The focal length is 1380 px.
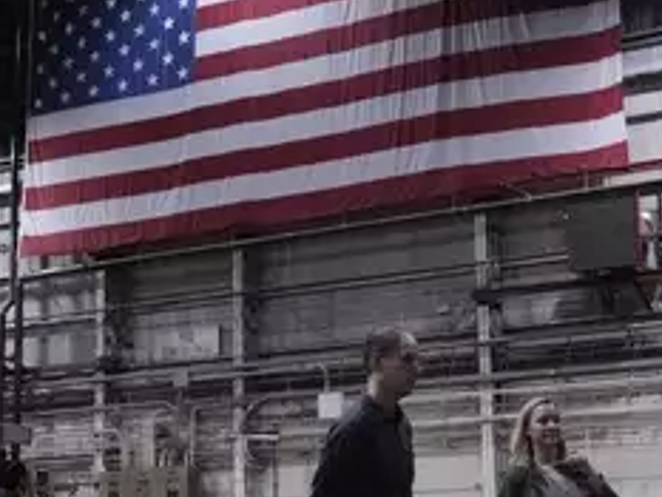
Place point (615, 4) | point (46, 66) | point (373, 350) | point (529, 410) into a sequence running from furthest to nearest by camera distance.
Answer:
point (46, 66), point (615, 4), point (529, 410), point (373, 350)

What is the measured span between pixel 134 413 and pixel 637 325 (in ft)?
29.9

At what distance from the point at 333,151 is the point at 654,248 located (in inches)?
206

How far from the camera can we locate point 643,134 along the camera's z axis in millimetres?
23443

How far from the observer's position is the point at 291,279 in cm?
2504

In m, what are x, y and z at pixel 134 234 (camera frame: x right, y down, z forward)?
(-3.44, -0.25, 24.16)

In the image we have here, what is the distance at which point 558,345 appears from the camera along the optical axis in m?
22.6

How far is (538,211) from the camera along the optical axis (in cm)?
2314

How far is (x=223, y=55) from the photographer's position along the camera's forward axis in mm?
23860

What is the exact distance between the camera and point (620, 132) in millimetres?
21327

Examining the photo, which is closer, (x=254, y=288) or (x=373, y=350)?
(x=373, y=350)

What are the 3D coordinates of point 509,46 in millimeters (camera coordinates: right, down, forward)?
(2704, -3072, 21972)

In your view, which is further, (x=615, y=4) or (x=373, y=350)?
(x=615, y=4)

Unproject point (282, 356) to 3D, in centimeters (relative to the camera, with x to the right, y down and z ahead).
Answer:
(-86, 191, 2447)

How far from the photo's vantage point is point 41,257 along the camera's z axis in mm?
26003

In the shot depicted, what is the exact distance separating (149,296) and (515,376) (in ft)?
24.4

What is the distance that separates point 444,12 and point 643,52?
3.55 m

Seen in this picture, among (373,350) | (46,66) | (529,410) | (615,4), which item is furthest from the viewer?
(46,66)

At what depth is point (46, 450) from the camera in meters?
25.9

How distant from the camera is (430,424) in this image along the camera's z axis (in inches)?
918

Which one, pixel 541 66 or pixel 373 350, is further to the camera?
pixel 541 66

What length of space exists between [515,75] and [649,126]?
288cm

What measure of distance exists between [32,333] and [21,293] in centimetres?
88
